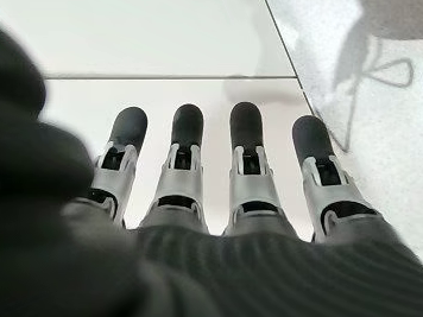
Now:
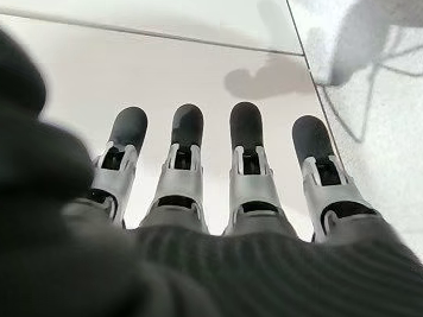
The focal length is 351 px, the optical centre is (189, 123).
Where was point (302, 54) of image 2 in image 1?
[294, 75]
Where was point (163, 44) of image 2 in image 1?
[157, 82]
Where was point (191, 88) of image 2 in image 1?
hidden
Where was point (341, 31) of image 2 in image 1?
[331, 50]
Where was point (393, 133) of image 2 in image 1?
[392, 149]
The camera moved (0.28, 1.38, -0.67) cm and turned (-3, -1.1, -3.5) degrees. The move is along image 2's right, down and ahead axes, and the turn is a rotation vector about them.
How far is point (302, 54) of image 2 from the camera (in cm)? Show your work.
Match in image 1: (294, 75)
Lens distortion: small
With the camera's turn undone = (294, 75) rotated by (3, 1.1, 3.5) degrees = (306, 63)
Parallax in y = 63 - 54 = 9 px, too small to triangulate
Estimated depth ≈ 47.3 cm
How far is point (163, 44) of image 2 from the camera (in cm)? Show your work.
Match in image 1: (157, 82)
Lens distortion: small
With the camera's turn undone = (157, 82) rotated by (3, 1.1, 3.5) degrees = (167, 62)
Parallax in y = 62 - 44 = 18 px
Pixels from centre = 62 - 123 = -61 px
Depth = (focal length * move down - pixels from centre * move ahead) / parallax = (351 * 1.38 - (-61) * (-0.67)) / 18 = (484.38 - 40.87) / 18 = 443.51 / 18 = 24.6 cm
